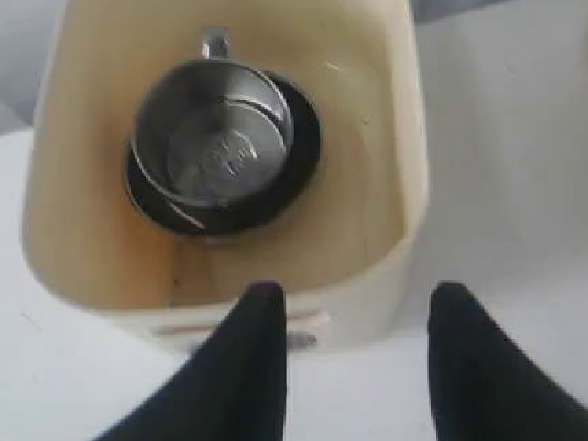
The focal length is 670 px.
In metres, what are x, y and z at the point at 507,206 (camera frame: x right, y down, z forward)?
(0.137, -0.008, 0.426)

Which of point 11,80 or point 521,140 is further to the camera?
point 11,80

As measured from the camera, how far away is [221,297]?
43.0 cm

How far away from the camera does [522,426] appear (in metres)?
0.07

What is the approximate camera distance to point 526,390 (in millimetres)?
82

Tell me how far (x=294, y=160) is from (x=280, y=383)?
284 millimetres

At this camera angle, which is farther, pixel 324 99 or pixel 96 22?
pixel 324 99

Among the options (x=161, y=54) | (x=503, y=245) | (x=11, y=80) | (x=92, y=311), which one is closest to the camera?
(x=92, y=311)

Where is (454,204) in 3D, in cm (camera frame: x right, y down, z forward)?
(10.4, -1.0, 43.3)

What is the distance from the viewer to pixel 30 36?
1.736ft

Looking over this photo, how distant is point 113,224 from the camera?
376 millimetres

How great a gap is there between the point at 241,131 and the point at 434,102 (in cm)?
14.4

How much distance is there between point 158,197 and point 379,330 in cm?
14.7

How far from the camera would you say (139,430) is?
0.253 feet

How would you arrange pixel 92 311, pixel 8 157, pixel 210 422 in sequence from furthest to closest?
pixel 8 157 > pixel 92 311 > pixel 210 422

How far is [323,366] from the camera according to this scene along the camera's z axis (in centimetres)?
40.4

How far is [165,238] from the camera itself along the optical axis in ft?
1.45

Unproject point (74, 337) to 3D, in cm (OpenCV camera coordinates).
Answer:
(-13.2, 7.0, 43.7)

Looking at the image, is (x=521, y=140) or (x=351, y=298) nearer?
(x=351, y=298)

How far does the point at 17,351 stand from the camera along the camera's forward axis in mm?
439

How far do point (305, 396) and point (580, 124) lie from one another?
0.826 feet

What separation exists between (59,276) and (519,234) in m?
0.27

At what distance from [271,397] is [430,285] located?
320 mm
